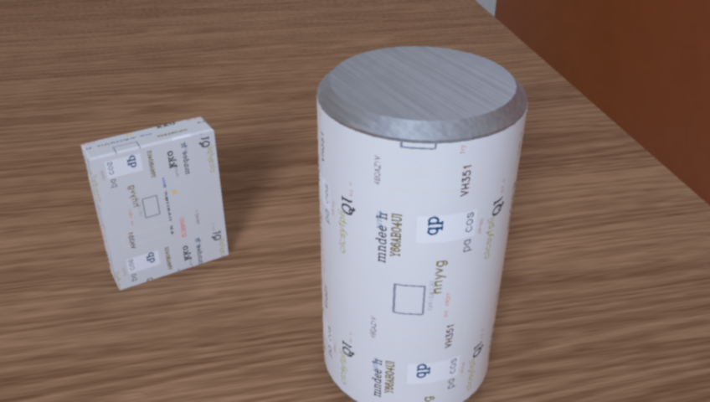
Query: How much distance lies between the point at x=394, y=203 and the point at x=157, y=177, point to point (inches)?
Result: 5.4 in.
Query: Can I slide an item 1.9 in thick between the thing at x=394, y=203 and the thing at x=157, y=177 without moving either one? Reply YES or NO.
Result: YES.
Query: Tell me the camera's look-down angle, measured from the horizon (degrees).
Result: 33 deg.
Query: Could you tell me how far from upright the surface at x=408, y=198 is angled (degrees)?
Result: 0 deg.
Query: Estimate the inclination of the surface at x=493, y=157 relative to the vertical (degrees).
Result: 0 deg.
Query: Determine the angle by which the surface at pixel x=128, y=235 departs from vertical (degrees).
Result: 0 deg.
